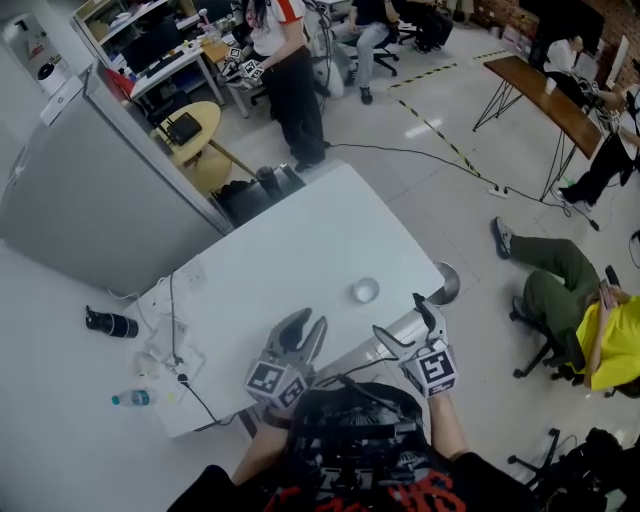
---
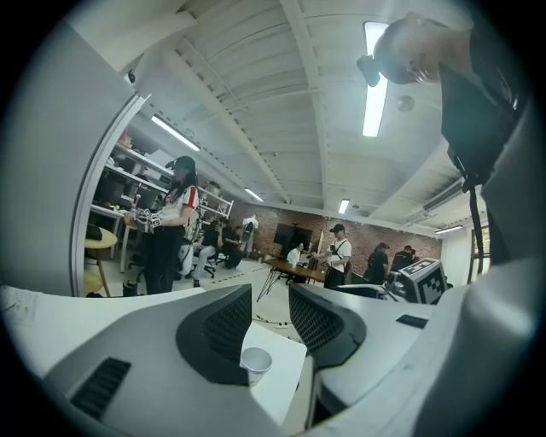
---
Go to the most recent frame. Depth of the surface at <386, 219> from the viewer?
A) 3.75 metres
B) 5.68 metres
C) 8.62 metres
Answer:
A)
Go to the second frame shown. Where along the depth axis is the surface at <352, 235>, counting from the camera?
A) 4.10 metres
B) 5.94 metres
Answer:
A)
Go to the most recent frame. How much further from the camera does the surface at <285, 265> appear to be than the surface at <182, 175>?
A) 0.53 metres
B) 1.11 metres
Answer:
B)
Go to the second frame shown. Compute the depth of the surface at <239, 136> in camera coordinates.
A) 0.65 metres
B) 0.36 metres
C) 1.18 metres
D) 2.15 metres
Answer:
D)
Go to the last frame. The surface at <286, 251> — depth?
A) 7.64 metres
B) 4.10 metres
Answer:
B)
